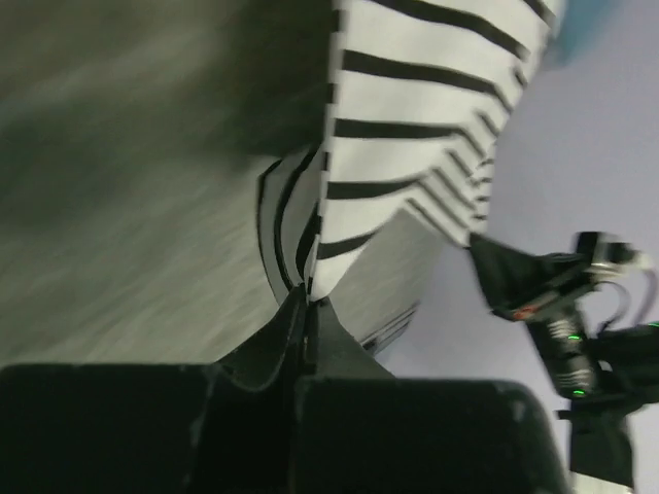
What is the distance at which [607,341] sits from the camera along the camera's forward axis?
16.02 inches

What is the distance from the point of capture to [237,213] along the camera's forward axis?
8.89 inches

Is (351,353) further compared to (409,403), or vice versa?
(351,353)

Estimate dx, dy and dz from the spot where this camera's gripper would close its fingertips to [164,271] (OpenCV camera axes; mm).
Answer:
(-77, -7, 55)

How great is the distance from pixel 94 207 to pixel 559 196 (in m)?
0.710

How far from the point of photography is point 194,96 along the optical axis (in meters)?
0.165

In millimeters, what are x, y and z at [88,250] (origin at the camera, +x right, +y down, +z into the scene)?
(-98, 0, 163)

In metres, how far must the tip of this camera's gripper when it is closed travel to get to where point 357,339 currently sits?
0.449

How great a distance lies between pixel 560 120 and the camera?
26.06 inches

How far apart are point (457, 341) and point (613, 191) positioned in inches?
14.97

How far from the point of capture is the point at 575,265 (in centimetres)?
40.9

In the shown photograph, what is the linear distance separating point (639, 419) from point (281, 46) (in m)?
0.761

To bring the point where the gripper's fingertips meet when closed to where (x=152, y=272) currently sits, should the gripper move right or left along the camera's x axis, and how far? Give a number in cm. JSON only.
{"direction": "left", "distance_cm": 8.0}

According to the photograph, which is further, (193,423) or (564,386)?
(564,386)

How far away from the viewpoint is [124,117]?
0.146 metres

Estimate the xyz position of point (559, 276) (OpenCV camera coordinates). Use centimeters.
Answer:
(23.6, 2.7, 40.8)

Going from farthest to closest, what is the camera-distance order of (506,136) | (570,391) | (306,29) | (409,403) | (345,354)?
(506,136), (570,391), (306,29), (345,354), (409,403)

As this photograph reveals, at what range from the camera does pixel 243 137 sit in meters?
0.199

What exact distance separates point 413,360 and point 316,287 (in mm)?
794

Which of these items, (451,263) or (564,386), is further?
(451,263)

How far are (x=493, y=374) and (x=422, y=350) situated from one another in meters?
0.146

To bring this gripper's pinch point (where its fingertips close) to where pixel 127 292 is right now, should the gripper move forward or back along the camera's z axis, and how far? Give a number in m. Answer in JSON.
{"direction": "forward", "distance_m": 0.042}

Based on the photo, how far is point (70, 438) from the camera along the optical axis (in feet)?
0.099

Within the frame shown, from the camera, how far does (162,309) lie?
0.714ft

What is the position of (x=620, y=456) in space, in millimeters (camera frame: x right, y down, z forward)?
(286, 202, 390)

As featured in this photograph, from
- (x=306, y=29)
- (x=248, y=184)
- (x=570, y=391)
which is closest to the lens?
(x=306, y=29)

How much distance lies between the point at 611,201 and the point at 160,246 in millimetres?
699
